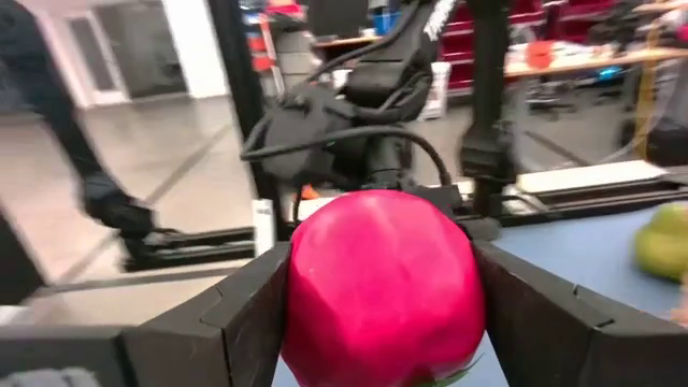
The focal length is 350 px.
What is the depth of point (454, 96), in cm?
402.2
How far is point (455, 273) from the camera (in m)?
0.087
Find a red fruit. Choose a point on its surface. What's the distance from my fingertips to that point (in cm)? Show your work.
Where the fingertips would meet: pixel (379, 255), depth ≈ 10.9 cm
Red fruit: pixel (385, 302), depth ≈ 8.2 cm
Ahead = object depth - fingertip depth = 8.2 - 10.9 = -2.7 cm
Right of the fingertips ≈ -0.1 cm
Down from the fingertips ≈ 0.6 cm
Total distance = √(ahead² + right² + down²) = √((-2.7)² + (-0.1)² + 0.6²) = 2.8 cm
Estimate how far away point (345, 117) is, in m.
0.279
